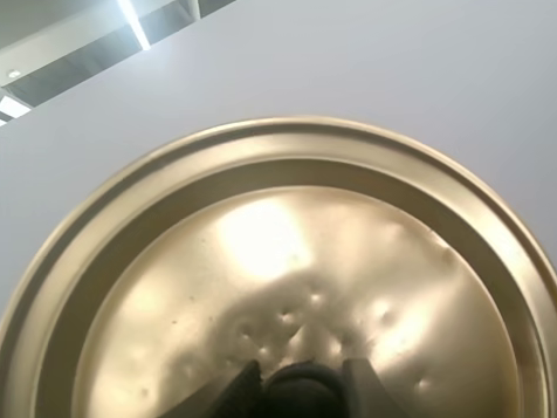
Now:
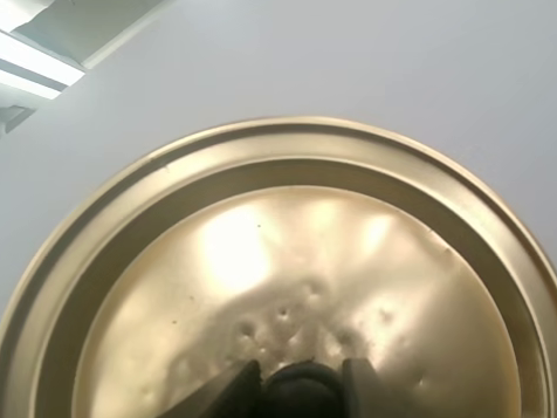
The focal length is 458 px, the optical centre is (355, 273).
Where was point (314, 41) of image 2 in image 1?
[224, 102]
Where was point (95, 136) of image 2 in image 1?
[26, 157]
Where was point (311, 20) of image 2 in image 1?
[223, 86]
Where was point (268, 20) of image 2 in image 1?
[188, 81]
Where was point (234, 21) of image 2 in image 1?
[159, 79]
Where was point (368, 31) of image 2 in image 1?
[268, 99]
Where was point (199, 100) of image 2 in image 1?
[124, 137]
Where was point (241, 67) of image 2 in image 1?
[163, 115]
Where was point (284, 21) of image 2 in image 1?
[201, 84]
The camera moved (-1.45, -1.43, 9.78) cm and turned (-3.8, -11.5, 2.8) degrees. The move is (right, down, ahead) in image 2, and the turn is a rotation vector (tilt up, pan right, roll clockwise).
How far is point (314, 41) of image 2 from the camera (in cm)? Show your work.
Match in image 1: (224, 102)
Lens distortion: small
Corrected for the turn = (224, 102) rotated by (3.8, 11.5, -2.8) degrees = (308, 78)
Disparity in y = 78 - 41 = 37 px
Pixels from centre = 78 - 273 = -195 px
Depth = (focal length * move down - pixels from centre * move ahead) / disparity = (458 * (-1.43) - (-195) * 9.78) / 37 = (-654.94 - (-1907.1)) / 37 = 1252.16 / 37 = 33.8 cm
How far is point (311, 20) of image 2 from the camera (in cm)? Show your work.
Match in image 1: (223, 86)
Lens distortion: small
Corrected for the turn = (223, 86) rotated by (3.8, 11.5, -2.8) degrees = (306, 62)
Disparity in y = 62 - 20 = 42 px
Pixels from centre = 62 - 273 = -211 px
Depth = (focal length * move down - pixels from centre * move ahead) / disparity = (458 * (-1.43) - (-211) * 9.78) / 42 = (-654.94 - (-2063.58)) / 42 = 1408.64 / 42 = 33.5 cm
